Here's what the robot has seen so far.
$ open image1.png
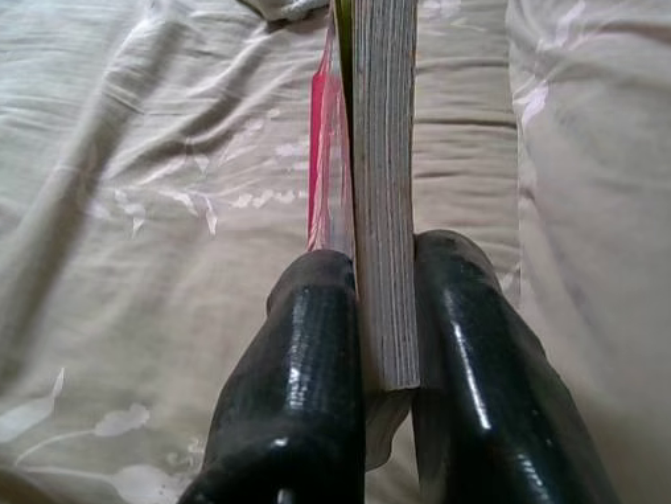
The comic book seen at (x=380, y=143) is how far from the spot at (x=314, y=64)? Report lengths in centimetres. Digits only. 45.1
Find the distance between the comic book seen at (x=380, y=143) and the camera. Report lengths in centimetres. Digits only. 8.4
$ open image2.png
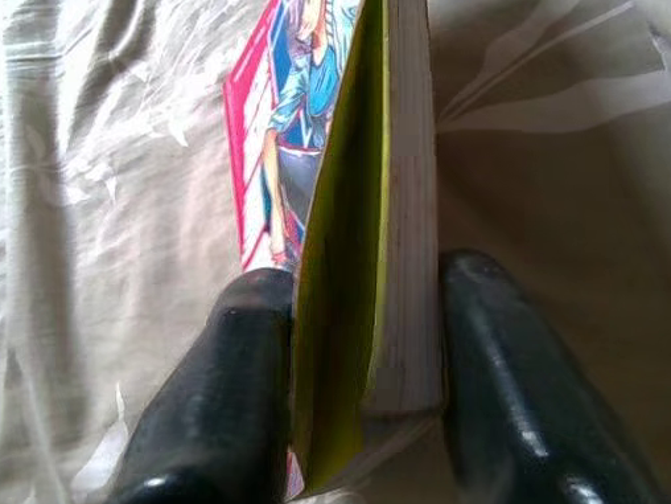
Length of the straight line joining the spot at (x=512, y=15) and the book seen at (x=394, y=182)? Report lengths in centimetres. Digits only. 13.6
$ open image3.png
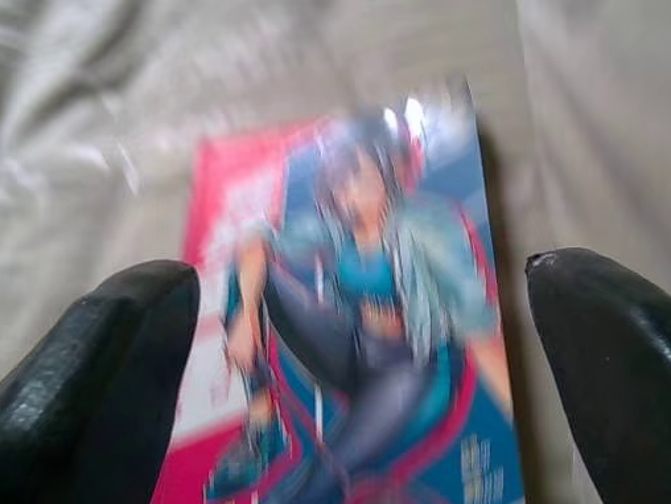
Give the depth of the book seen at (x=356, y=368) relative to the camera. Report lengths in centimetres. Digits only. 19.9
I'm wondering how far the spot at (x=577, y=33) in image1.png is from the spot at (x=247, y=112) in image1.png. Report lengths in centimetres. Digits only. 27.3
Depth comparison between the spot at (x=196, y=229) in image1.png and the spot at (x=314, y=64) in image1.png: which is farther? spot at (x=314, y=64) in image1.png
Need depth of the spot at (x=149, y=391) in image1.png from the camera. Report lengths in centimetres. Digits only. 31.9
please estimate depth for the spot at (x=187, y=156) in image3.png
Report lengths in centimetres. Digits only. 28.5
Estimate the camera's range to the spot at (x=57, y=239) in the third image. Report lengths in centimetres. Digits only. 28.7
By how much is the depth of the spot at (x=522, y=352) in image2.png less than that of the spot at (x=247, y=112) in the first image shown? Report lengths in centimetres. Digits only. 40.9
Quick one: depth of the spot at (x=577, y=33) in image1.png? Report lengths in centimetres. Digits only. 33.4
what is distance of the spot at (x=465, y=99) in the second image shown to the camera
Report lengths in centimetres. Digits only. 19.2
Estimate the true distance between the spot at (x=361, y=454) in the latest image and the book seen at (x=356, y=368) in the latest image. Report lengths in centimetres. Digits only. 3.1
